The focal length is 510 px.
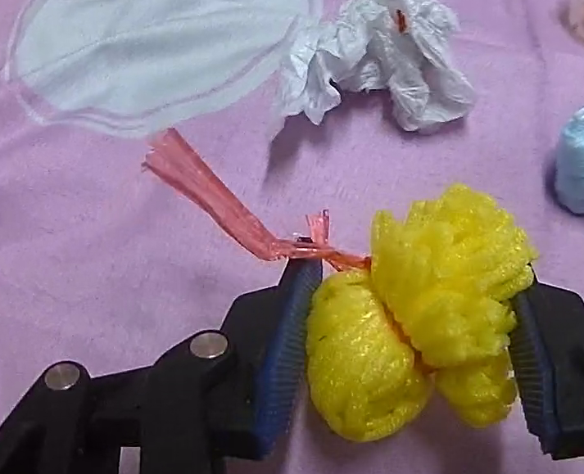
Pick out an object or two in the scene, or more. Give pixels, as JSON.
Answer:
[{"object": "yellow foam net", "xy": [422, 313]}]

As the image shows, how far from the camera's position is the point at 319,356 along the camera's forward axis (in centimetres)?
10.4

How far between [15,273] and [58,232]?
0.83 inches

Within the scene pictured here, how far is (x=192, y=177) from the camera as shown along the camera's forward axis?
0.477ft

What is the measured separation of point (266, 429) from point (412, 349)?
0.039 m

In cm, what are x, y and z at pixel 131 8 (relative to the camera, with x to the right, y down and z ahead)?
(-7.9, -9.9, 20.8)

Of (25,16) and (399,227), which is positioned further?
(25,16)

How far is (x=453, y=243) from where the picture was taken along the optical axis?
0.098 m

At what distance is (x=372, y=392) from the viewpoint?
98 mm

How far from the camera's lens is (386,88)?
18.6 cm

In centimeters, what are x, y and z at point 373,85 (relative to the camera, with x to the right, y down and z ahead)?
(2.9, -5.4, 17.4)

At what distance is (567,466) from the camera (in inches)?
4.80

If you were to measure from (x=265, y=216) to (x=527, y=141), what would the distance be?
0.105 meters

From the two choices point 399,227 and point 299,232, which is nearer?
point 399,227

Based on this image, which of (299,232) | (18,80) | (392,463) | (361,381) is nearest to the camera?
(361,381)

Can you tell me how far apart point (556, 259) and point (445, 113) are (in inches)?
2.63

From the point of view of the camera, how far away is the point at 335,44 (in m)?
0.159

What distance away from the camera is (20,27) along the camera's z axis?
0.659 feet
